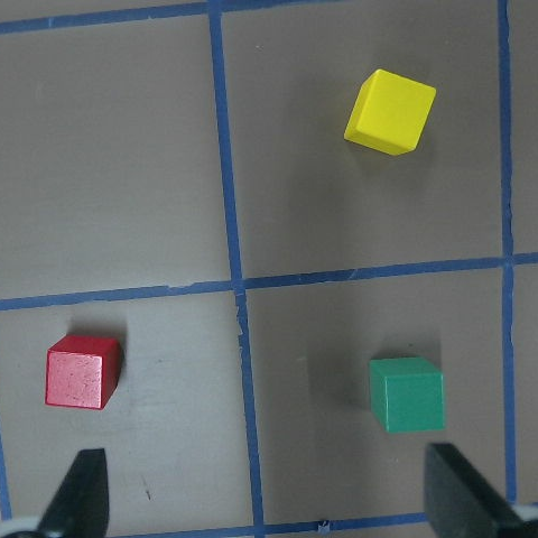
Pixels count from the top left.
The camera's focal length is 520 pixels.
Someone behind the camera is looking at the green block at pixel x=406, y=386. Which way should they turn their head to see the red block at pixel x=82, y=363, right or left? Left
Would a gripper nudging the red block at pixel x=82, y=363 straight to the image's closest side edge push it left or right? Left
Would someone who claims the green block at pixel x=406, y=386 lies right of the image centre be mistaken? No
